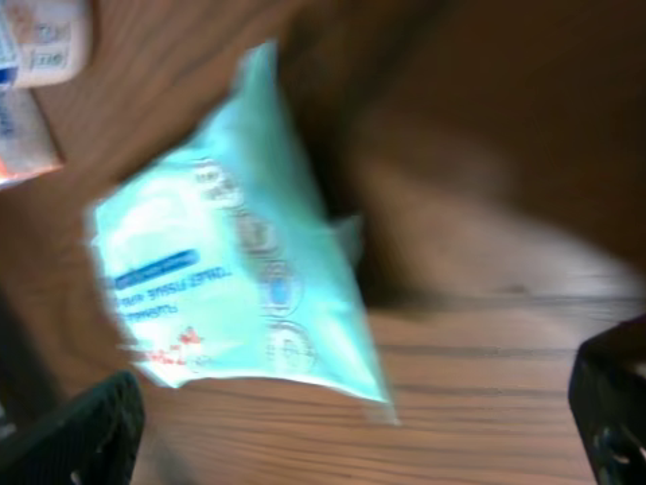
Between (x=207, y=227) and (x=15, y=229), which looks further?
(x=15, y=229)

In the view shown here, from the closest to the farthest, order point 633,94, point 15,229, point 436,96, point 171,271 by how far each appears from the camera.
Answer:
point 633,94 < point 436,96 < point 171,271 < point 15,229

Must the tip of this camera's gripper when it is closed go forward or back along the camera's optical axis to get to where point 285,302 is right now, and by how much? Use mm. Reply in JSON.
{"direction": "forward", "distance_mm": 20}

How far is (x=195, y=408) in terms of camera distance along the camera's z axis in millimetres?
236

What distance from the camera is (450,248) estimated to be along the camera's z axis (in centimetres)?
10.1

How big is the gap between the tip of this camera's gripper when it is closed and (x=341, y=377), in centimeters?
1.8

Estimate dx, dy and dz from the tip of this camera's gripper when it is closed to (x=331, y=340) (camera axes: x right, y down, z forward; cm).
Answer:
(-0.3, -1.0, 1.6)

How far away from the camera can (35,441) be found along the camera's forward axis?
0.225 ft

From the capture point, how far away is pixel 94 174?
7.98 inches

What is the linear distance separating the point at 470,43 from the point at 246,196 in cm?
6.1

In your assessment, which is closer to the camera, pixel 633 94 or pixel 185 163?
pixel 633 94

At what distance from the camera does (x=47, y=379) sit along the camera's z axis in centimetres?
42.4

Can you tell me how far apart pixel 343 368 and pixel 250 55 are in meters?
0.08

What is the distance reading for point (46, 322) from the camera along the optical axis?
360 millimetres

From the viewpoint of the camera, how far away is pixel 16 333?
42.1 centimetres

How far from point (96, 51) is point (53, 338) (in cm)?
28.9

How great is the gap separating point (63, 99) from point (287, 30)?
0.14 m

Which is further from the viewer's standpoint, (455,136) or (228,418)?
(228,418)

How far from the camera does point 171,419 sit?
26.7cm

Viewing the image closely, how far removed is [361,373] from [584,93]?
0.08 meters

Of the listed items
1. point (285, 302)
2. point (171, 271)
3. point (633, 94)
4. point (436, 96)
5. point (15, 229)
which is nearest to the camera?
point (633, 94)

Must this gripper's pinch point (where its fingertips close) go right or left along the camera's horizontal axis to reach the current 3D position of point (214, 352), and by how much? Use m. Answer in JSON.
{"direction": "left", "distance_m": 0.039}

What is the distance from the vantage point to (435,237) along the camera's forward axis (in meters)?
0.10

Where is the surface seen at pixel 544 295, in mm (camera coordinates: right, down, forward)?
(47, 11, 91)

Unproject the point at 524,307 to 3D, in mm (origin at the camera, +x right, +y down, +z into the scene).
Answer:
(45, 15, 95)

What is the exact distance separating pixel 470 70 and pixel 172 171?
0.08 m

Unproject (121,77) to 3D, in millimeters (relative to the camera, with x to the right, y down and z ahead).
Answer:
(-72, -59, 159)
